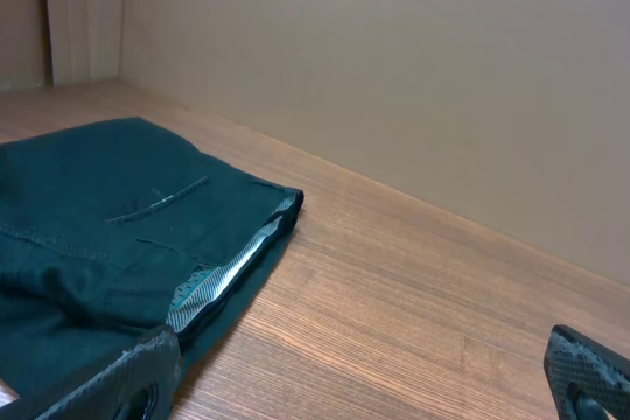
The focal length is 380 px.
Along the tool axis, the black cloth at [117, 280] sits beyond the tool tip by 11.9 centimeters.
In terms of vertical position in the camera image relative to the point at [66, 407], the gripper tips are further up.
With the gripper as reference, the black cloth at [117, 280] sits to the left.
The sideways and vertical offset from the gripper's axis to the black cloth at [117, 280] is 15.4 centimeters left and 6.9 centimeters down.
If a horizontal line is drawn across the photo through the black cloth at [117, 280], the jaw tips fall below it.
